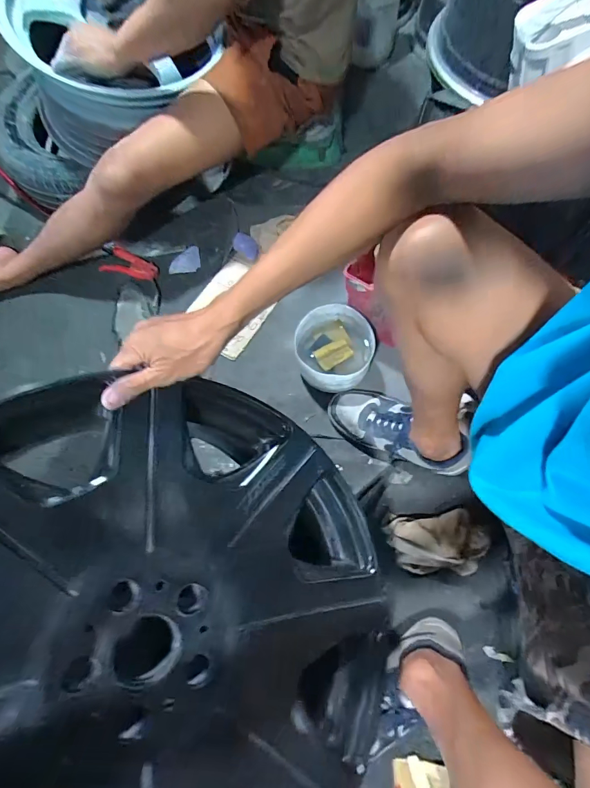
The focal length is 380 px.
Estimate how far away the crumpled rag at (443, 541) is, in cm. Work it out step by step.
Endpoints: (387, 543), (489, 534)
Actual span: about 17.4 cm
Apparent span = sqrt((489 - 387)^2 + (543 - 534)^2) = 102 px
Depth = focal length * actual span / apparent span = 380 * 17.4 / 102 = 64.8 cm
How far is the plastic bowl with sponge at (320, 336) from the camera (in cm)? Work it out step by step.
Endpoints: (335, 303), (335, 393)
Actual span: about 18.1 cm
Apparent span = 393 - 303 = 90 px
Depth = focal length * actual span / apparent span = 380 * 18.1 / 90 = 76.4 cm
